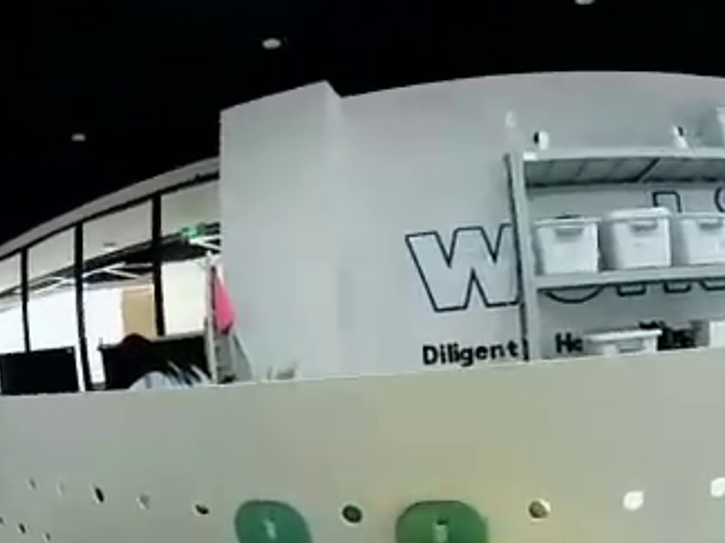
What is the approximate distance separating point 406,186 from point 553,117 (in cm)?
95.0

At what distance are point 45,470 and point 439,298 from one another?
2521 millimetres

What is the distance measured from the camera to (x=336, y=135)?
2792 mm

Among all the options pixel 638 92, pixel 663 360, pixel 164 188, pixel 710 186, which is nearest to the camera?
pixel 663 360

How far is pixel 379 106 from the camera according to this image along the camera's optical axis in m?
2.788

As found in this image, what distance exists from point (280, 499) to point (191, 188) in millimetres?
3545

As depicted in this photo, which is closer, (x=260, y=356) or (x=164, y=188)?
(x=260, y=356)

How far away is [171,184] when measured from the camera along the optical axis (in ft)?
11.205

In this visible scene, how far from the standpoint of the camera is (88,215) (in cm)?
359.5

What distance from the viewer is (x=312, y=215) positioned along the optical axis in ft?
8.725

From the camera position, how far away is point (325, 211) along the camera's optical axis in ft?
8.685

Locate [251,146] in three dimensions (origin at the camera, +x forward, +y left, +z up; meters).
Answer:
(2.772, 0.682, 0.773)

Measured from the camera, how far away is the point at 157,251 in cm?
342.1

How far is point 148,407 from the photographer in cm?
13.5

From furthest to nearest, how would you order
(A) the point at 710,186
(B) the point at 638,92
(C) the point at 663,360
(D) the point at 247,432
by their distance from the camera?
(B) the point at 638,92 > (A) the point at 710,186 > (D) the point at 247,432 > (C) the point at 663,360

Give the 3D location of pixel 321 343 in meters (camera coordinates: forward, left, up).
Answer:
(2.588, 0.230, -0.390)

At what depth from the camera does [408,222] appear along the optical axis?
268.5 centimetres

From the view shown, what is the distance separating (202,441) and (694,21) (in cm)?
312.2

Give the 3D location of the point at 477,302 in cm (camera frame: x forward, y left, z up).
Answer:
(254.8, -63.3, -16.7)

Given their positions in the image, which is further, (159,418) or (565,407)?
(159,418)

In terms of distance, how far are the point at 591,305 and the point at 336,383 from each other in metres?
2.501

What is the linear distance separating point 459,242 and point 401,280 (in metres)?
0.390

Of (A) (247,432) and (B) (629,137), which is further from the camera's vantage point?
(B) (629,137)
